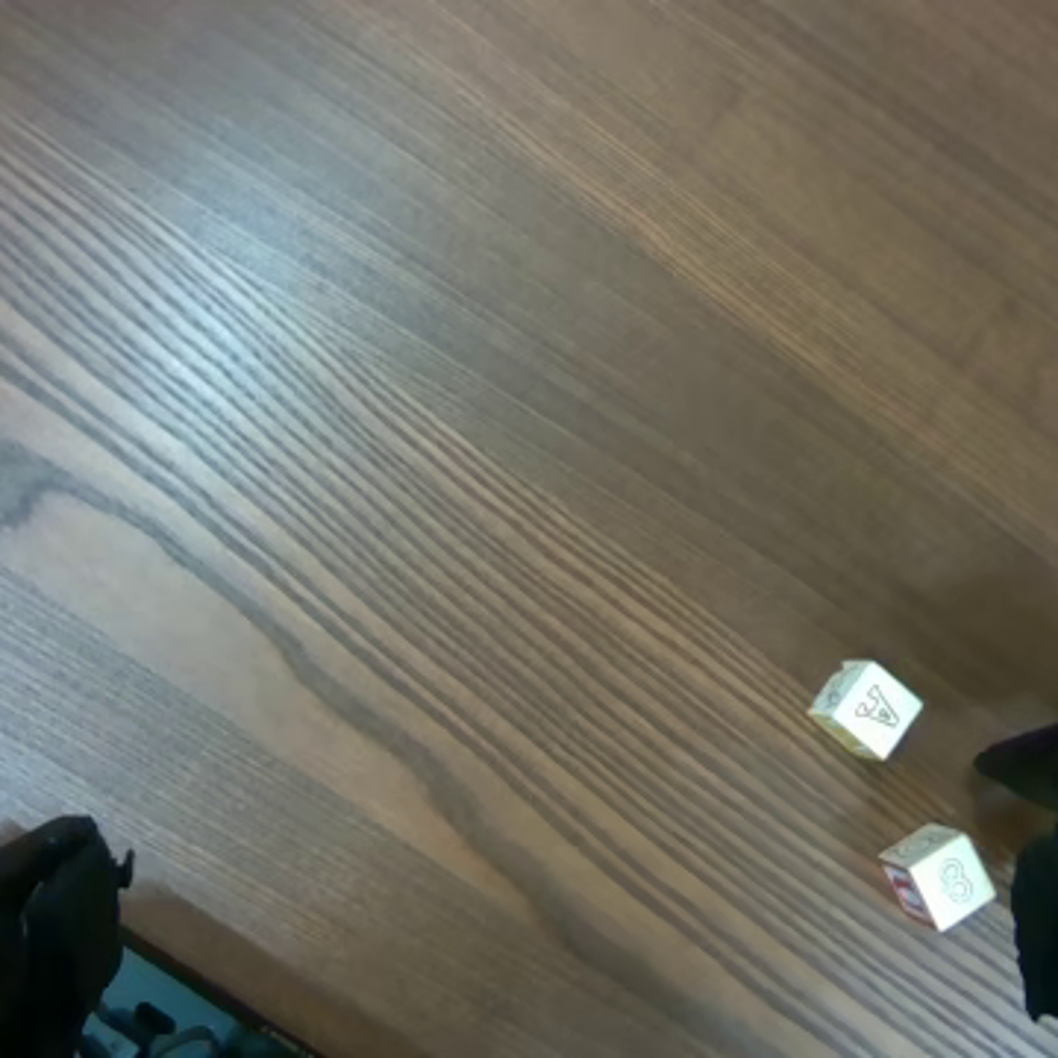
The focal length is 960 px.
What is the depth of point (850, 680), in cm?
39.9
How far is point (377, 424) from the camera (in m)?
0.40
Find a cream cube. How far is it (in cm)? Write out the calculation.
Position in the image: (936, 868)
Edge pixels: (897, 896), (976, 857)
Size in pixels = √((976 - 897)² + (896 - 857)²) = 88 px
Real size ≈ 3.7 cm
Distance = focal length × real size / size in pixels = 960 × 3.7 / 88 = 40.4 cm
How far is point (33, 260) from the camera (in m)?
0.39
